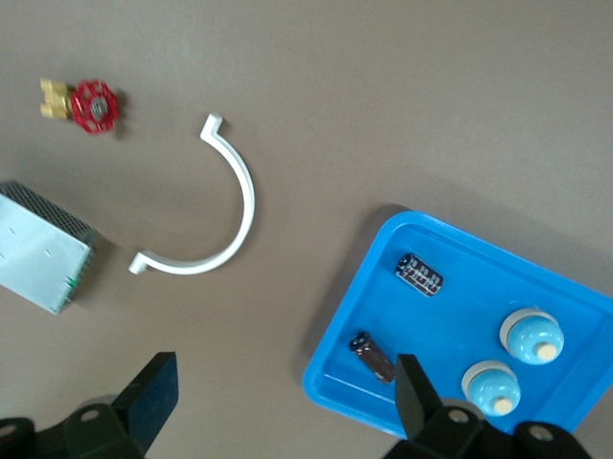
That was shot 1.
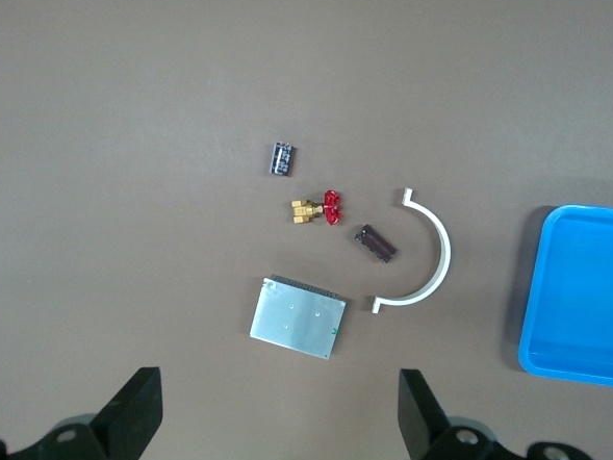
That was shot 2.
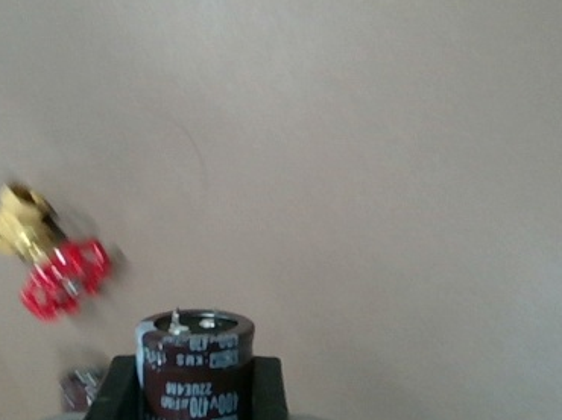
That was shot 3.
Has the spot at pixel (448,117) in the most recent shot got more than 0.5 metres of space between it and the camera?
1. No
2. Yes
1
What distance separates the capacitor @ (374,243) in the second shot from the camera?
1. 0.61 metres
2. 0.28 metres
1
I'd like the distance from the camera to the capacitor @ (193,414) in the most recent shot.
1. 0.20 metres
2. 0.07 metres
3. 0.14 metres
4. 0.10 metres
3
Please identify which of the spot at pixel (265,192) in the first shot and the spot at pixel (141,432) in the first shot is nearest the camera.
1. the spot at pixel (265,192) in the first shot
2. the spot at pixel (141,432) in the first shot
2
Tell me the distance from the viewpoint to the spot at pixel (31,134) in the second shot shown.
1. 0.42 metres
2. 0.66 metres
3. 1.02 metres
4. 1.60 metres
2
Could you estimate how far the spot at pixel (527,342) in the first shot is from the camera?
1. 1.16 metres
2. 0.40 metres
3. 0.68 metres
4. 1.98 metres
2
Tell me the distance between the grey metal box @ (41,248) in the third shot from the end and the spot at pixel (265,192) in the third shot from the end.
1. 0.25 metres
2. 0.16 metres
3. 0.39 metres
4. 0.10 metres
1
